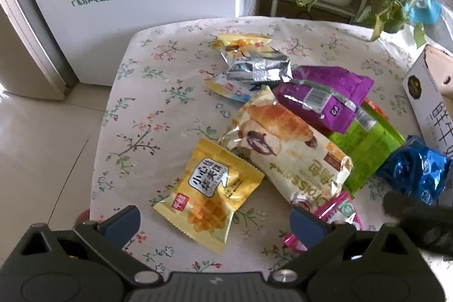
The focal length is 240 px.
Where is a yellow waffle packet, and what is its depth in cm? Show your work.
Location: (210, 194)
Endpoints: (185, 233), (232, 154)
Span in the image = √((232 − 185)² + (233 − 154)²) = 92 px
Physical span ≈ 8.0 cm
Distance = focal length × physical span ÷ span in the image = 240 × 8.0 ÷ 92 = 20.9 cm
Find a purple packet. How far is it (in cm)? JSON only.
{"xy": [325, 95], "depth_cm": 19.5}
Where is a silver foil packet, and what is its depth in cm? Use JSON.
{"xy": [259, 66], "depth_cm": 21.6}
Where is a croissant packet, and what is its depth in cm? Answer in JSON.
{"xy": [284, 148], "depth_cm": 19.0}
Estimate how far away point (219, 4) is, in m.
0.350
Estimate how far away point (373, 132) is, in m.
0.192
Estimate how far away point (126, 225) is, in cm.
11.6
